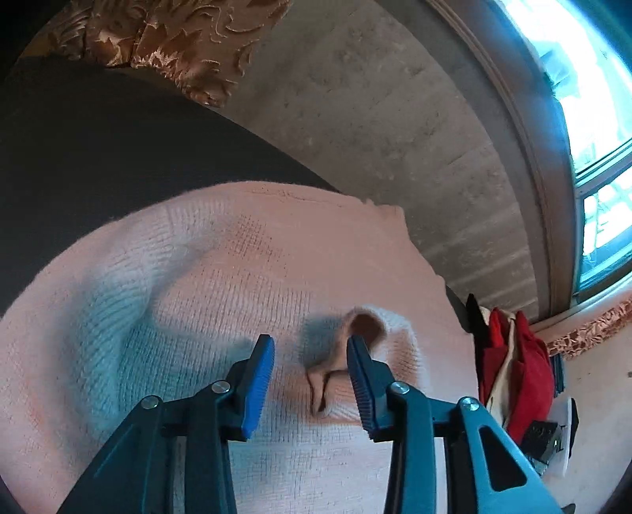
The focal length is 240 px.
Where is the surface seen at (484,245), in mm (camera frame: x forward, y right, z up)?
(517, 451, 76)

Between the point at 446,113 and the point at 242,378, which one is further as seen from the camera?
the point at 446,113

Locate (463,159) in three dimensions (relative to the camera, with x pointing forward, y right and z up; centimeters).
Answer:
(34.7, 28.0, 21.1)

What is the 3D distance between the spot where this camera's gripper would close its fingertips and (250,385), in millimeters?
58

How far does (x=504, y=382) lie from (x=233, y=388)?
2.068 feet

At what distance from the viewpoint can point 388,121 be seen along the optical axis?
1.063 feet

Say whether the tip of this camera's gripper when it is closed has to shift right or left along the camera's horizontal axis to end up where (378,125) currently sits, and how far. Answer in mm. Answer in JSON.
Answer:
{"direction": "right", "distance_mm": 108}

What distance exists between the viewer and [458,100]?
0.258m

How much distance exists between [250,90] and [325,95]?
120 mm

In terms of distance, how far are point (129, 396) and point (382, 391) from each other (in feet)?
0.371

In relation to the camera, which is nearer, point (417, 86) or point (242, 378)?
point (242, 378)

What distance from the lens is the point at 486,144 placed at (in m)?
0.309

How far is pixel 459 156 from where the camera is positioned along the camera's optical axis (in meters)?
0.345

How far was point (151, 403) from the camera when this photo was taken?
0.062 metres

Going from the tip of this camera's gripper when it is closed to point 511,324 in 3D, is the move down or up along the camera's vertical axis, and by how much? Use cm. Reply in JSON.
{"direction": "down", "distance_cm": 10.1}

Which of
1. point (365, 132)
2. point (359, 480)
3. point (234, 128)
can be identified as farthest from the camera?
point (365, 132)

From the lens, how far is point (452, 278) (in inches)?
24.88

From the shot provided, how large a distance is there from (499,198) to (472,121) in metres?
0.205

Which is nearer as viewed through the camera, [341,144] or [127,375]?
[127,375]

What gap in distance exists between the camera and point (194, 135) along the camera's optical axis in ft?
0.678

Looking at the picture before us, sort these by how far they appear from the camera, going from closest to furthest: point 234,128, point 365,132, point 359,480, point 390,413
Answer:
point 390,413
point 359,480
point 234,128
point 365,132

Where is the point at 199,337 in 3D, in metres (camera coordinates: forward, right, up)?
(0.117, -0.060, -0.034)

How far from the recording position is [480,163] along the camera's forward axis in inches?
13.63

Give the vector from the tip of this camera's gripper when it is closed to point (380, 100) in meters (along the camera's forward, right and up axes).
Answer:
(0.164, 0.106, 0.304)

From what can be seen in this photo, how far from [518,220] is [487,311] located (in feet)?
0.888

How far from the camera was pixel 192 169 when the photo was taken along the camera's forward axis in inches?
7.50

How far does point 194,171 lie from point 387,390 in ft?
0.736
